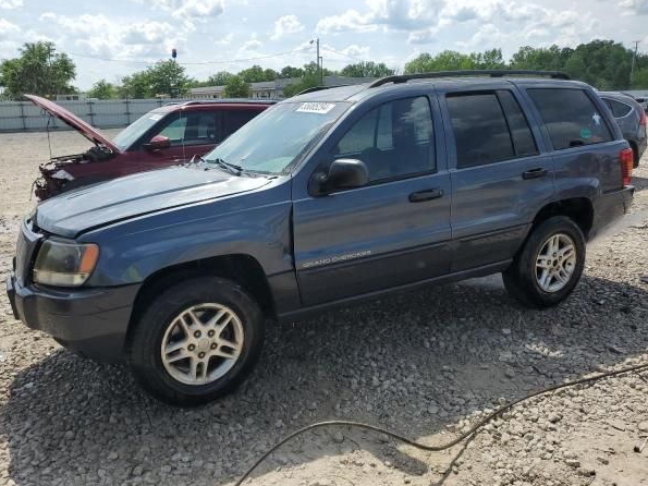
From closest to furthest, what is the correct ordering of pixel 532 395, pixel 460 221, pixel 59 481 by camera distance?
pixel 59 481 → pixel 532 395 → pixel 460 221

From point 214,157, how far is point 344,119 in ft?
3.89

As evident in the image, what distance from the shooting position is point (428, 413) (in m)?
3.52

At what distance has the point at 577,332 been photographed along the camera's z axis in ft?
15.1

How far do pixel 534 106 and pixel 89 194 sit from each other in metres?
3.46

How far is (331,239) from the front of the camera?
3758 millimetres

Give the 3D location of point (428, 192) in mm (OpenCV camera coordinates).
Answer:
(723, -350, 4097)

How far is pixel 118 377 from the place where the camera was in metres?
3.93

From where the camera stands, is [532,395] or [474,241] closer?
[532,395]

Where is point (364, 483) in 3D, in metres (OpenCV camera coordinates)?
(0.20, 1.18, 2.90)

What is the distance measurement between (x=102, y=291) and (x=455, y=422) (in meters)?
2.12

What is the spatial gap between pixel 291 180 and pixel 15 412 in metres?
2.18

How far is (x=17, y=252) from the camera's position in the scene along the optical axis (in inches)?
145

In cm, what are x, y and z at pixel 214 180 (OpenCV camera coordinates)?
(-72, -41, 389)

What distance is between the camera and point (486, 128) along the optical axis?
4.51 m

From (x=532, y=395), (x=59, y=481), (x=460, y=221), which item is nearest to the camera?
(x=59, y=481)

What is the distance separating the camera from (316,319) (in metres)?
4.84

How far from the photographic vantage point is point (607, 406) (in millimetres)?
3550

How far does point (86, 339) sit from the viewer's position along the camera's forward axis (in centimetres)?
321

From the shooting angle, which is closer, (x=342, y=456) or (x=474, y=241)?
(x=342, y=456)

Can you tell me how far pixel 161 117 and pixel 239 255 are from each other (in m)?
4.65

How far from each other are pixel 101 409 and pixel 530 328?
318 cm
